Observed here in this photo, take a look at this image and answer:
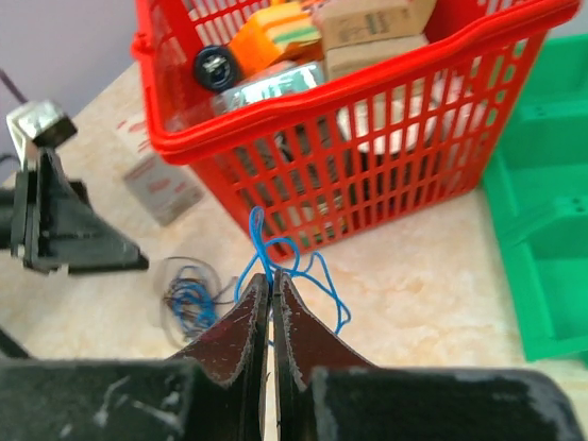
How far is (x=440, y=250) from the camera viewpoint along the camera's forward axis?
45.5cm

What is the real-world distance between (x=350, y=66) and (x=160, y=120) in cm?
21.4

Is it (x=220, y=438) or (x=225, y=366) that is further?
(x=225, y=366)

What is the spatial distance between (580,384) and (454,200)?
0.216 m

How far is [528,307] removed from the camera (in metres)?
0.366

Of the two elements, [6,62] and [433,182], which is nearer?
[433,182]

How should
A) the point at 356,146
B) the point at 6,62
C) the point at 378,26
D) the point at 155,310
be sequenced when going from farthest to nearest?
the point at 6,62
the point at 155,310
the point at 378,26
the point at 356,146

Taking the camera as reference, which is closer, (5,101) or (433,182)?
(433,182)

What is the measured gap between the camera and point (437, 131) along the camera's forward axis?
358mm

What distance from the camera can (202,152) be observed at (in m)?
0.285

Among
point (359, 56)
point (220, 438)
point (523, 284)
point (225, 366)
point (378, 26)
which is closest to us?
point (220, 438)

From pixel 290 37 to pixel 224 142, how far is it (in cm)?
31.6

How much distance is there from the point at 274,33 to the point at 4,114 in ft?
1.681

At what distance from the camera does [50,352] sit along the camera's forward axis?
0.478 m

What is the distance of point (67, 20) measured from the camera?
2.438 ft

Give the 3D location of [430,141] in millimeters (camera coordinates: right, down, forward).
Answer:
(121, -70, 374)

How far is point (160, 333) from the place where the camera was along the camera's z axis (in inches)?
18.31

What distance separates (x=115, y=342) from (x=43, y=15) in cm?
59.7

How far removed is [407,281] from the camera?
0.442m

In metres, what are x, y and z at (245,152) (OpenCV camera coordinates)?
(-0.038, -0.052, 0.320)

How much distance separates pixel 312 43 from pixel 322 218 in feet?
0.829

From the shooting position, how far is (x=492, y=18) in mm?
274

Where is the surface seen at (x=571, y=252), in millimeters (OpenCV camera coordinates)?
(269, 31, 406)
